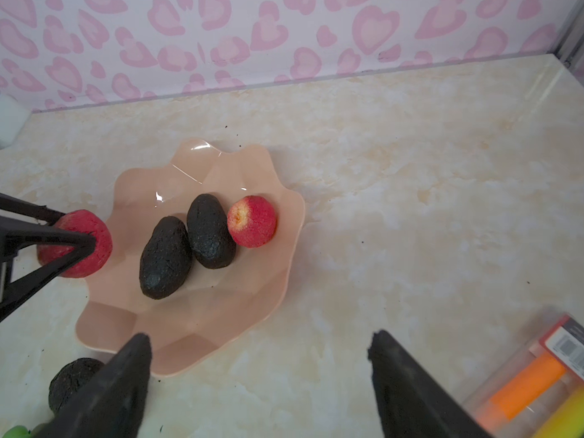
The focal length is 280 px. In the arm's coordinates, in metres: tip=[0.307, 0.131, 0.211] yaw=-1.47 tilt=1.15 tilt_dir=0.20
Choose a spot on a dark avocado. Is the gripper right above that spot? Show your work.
Dark avocado: pixel (166, 260)
Where the gripper would land: (302, 397)
Offset right in the picture ≈ -0.123 m
Offset up in the picture ≈ 0.107 m
Picture right, in the arm's axes = (cos(yaw), sin(yaw)) = (cos(-1.47), sin(-1.47)) = (0.101, -0.995)
Picture up, in the arm's axes = (-sin(yaw), cos(yaw)) = (0.995, 0.101)
Move = offset right × picture right + offset up × picture up = -0.123 × (0.101, -0.995) + 0.107 × (0.995, 0.101) = (0.094, 0.133) m
Goal = tip + move = (0.307, 0.131) + (0.094, 0.133) = (0.401, 0.264) m
Length of the move = √(0.094² + 0.133²) = 0.163 m
Lined up (within 0.02 m)? 0.163 ≥ 0.02, so no
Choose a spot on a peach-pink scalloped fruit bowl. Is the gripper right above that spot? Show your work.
Peach-pink scalloped fruit bowl: pixel (228, 298)
Where the gripper would land: (302, 397)
Offset right in the picture ≈ -0.068 m
Offset up in the picture ≈ 0.080 m
Picture right, in the arm's axes = (cos(yaw), sin(yaw)) = (cos(-1.47), sin(-1.47)) = (0.101, -0.995)
Picture up, in the arm's axes = (-sin(yaw), cos(yaw)) = (0.995, 0.101)
Move = offset right × picture right + offset up × picture up = -0.068 × (0.101, -0.995) + 0.080 × (0.995, 0.101) = (0.073, 0.076) m
Goal = tip + move = (0.307, 0.131) + (0.073, 0.076) = (0.380, 0.207) m
Length of the move = √(0.073² + 0.076²) = 0.105 m
Lined up (within 0.02 m)? 0.105 ≥ 0.02, so no
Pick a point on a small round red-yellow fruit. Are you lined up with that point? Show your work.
Small round red-yellow fruit: pixel (250, 216)
Where the gripper would land: (302, 397)
Offset right in the picture ≈ -0.032 m
Offset up in the picture ≈ 0.137 m
Picture right, in the arm's axes = (cos(yaw), sin(yaw)) = (cos(-1.47), sin(-1.47)) = (0.101, -0.995)
Picture up, in the arm's axes = (-sin(yaw), cos(yaw)) = (0.995, 0.101)
Move = offset right × picture right + offset up × picture up = -0.032 × (0.101, -0.995) + 0.137 × (0.995, 0.101) = (0.133, 0.046) m
Goal = tip + move = (0.307, 0.131) + (0.133, 0.046) = (0.440, 0.177) m
Length of the move = √(0.133² + 0.046²) = 0.141 m
Lined up (within 0.02 m)? 0.141 ≥ 0.02, so no
